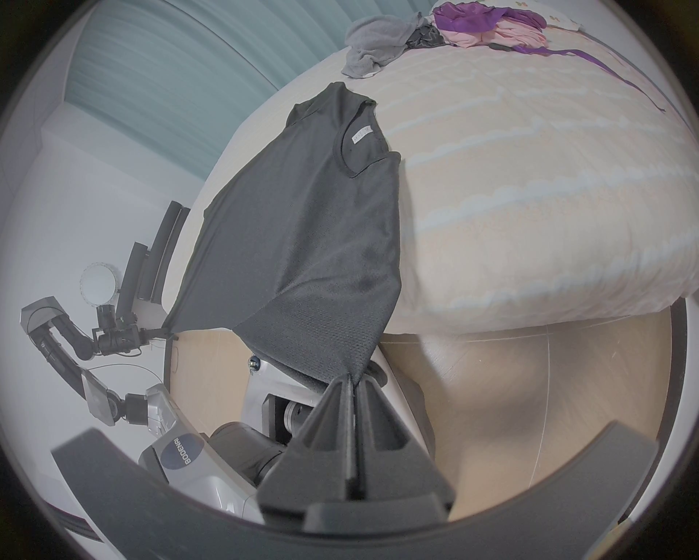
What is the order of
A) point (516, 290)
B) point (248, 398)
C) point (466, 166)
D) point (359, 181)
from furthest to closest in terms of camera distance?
1. point (248, 398)
2. point (359, 181)
3. point (466, 166)
4. point (516, 290)

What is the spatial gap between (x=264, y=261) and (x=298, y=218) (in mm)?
80

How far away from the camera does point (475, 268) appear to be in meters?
0.123

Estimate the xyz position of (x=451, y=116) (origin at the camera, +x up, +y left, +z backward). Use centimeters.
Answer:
(18.6, -11.8, -15.7)

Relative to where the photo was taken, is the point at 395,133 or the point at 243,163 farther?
the point at 243,163

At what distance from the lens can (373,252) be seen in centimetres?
14.5

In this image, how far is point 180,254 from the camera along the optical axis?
62.3 centimetres

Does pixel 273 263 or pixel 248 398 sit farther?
pixel 248 398

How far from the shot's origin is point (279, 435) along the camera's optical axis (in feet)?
1.300

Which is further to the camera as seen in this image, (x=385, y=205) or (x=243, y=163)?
(x=243, y=163)

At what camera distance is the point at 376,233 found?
15.0cm

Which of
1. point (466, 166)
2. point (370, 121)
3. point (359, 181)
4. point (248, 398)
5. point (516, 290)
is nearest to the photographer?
point (516, 290)

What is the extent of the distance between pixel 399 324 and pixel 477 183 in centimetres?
14.7

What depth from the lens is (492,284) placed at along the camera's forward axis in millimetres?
119

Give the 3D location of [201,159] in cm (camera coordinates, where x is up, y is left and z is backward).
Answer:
(149.9, 184.9, -173.3)

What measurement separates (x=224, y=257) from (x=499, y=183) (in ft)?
1.338

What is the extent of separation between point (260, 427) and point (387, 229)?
0.563m

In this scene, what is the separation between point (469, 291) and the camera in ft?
0.421

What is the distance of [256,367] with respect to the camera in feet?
1.376

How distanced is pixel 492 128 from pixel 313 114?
331 millimetres

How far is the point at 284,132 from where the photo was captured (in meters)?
0.344

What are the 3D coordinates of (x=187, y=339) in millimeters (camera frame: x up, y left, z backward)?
(-582, 1581, -1450)

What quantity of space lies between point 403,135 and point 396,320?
20.9cm
